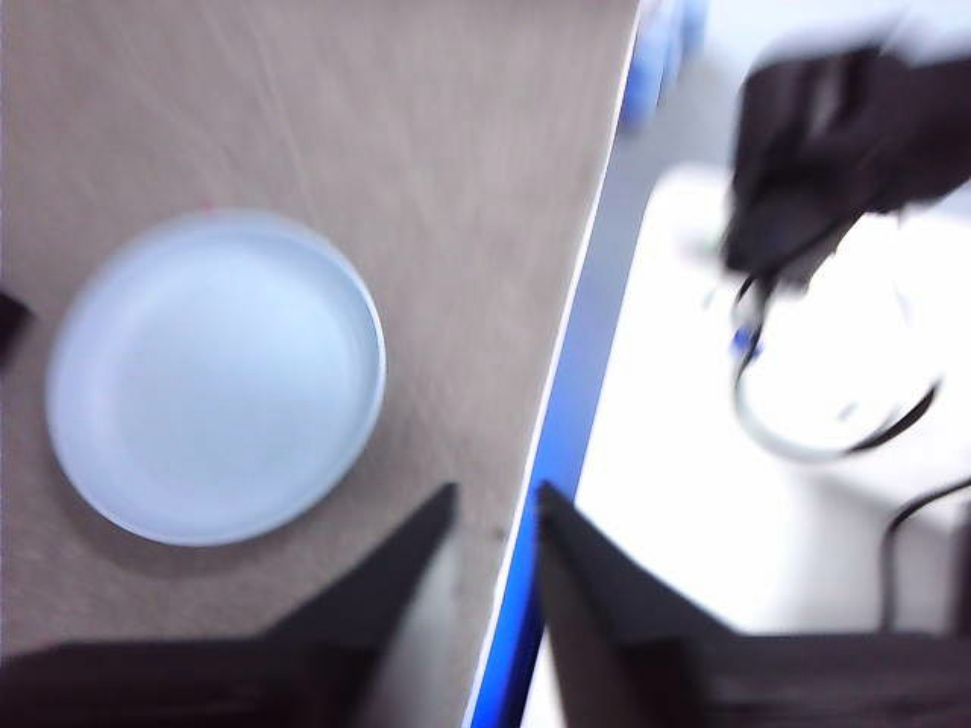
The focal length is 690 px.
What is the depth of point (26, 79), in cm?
51.3
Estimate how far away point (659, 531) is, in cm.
40.6
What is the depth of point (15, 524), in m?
0.41
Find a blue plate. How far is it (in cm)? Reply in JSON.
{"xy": [214, 398], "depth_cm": 42.8}
